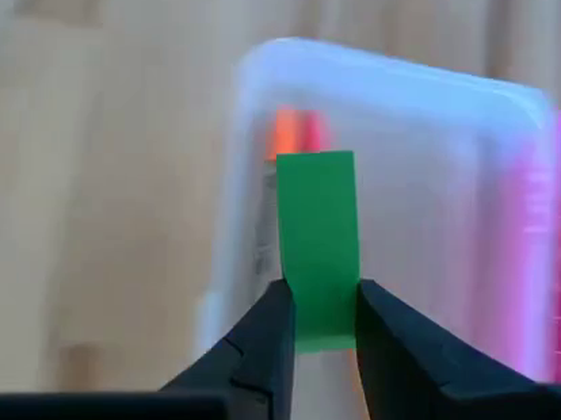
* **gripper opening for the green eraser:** 18mm.
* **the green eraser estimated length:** 44mm.
